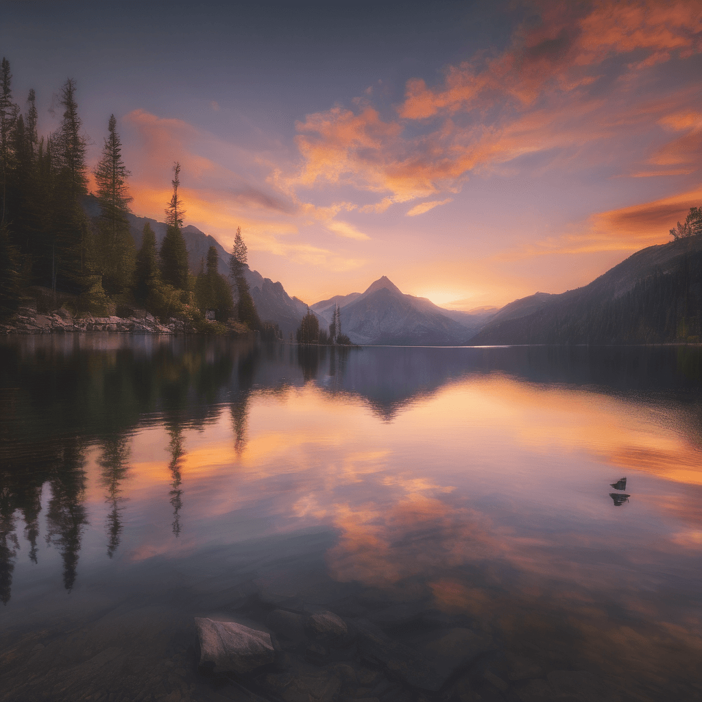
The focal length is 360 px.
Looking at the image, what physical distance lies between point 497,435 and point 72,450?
22.7 metres

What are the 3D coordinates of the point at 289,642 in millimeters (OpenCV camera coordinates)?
(-1023, 4853, 6082)

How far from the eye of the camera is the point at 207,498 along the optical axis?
12.0 m

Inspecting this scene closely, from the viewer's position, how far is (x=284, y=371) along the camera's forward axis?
61.5 metres

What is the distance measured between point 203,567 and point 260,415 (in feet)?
59.0

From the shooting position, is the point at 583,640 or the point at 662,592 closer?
the point at 583,640

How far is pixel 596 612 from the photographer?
7215mm

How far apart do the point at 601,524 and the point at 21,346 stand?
3097 inches

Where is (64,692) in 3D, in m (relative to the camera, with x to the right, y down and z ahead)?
(-3.84, 4.56, 4.88)

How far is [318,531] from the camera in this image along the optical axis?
1016cm

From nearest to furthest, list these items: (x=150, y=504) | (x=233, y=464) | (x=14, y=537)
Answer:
1. (x=14, y=537)
2. (x=150, y=504)
3. (x=233, y=464)

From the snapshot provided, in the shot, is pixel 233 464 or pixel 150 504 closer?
pixel 150 504

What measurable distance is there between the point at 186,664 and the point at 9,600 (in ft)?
13.0

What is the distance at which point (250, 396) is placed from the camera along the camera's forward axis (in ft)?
109

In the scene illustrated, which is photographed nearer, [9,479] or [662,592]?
[662,592]

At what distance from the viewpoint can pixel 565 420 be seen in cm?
2823

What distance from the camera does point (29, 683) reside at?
498 centimetres

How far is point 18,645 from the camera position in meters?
5.58

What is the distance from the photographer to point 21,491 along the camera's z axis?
11.3 m

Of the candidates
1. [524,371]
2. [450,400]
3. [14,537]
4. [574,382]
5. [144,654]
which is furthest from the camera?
[524,371]

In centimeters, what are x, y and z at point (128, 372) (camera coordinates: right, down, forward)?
(-2417, 235, 3962)

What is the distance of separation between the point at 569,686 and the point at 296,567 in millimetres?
5385

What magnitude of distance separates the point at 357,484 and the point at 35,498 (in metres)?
10.2
